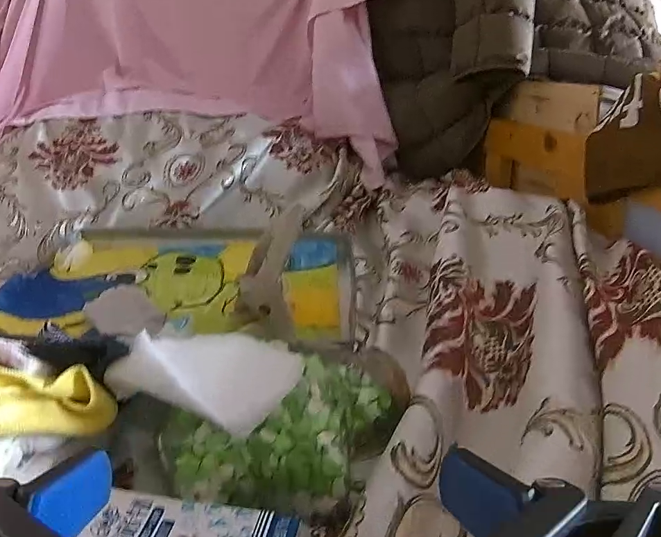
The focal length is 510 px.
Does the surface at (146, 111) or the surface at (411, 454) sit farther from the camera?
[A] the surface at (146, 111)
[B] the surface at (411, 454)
A
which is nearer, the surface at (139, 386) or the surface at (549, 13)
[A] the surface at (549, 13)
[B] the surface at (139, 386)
B
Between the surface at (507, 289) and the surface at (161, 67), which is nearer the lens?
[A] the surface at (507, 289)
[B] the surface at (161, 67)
A
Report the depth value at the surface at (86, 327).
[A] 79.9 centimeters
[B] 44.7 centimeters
B
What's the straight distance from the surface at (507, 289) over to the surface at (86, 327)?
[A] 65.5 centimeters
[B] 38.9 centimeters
B
